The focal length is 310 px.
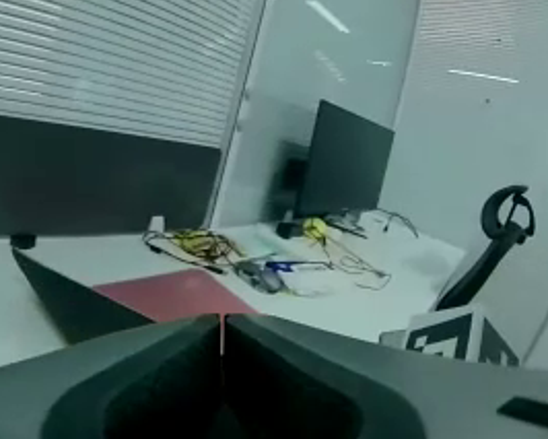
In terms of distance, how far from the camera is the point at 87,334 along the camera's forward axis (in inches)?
12.72

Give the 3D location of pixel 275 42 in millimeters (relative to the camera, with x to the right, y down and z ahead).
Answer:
(18, -526, 841)

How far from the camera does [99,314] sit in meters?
0.305

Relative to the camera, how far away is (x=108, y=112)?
55.8cm

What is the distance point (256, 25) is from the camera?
76.2 cm

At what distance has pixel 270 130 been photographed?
97.8cm

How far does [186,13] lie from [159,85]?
18.5 cm

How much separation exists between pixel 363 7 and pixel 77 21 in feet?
3.814

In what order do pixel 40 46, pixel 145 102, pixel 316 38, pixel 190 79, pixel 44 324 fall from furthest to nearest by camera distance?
pixel 316 38 > pixel 190 79 > pixel 145 102 > pixel 40 46 > pixel 44 324

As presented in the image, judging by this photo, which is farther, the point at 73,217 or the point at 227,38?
the point at 227,38

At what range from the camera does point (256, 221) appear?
1.103 metres

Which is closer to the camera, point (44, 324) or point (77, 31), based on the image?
point (44, 324)

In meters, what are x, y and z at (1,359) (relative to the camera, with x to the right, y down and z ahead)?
(-0.308, 0.183, 0.275)

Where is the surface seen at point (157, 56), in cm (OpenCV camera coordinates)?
(-25.0, -35.8, 58.9)

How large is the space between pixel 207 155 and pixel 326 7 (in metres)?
0.721

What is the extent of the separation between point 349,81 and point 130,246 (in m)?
1.079

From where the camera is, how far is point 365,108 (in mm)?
1428

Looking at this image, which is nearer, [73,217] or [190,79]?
[73,217]

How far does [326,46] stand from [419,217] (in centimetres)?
113.0

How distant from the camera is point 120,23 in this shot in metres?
0.494

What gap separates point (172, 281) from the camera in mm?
586

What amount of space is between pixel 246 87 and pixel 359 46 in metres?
0.707

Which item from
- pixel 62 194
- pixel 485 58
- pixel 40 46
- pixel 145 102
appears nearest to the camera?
pixel 40 46
